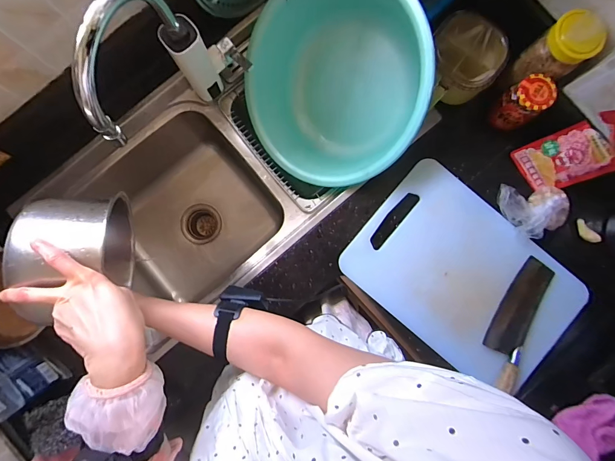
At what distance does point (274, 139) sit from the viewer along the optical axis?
74.3cm

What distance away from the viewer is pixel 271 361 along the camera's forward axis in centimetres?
42.2

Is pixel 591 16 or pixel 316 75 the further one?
pixel 316 75

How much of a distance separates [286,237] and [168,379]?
0.370 metres

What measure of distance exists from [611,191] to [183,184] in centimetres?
96.6

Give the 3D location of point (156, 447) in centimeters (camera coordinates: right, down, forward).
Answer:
(-16.2, 23.4, 36.4)

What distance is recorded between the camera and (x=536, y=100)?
1.947 ft

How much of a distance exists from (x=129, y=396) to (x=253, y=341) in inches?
5.62

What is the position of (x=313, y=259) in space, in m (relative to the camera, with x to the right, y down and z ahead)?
(0.012, 0.059, 0.683)

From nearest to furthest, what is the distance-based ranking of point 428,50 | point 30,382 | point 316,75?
point 428,50 → point 30,382 → point 316,75

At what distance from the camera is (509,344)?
2.174 ft

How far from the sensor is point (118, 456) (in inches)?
12.57

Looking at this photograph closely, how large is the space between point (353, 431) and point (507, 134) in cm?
66.4

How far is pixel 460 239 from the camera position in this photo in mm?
678

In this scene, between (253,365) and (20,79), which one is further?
(20,79)

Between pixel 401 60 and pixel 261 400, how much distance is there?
63.1cm

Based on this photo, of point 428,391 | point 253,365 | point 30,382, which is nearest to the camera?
point 428,391

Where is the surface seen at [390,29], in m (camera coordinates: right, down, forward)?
(0.156, -0.378, 0.634)

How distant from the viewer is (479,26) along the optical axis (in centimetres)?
64.3

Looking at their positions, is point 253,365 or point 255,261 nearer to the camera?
point 253,365

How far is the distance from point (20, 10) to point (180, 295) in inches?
24.97

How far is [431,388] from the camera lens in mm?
263

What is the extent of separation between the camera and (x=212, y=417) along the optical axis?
1.403 feet
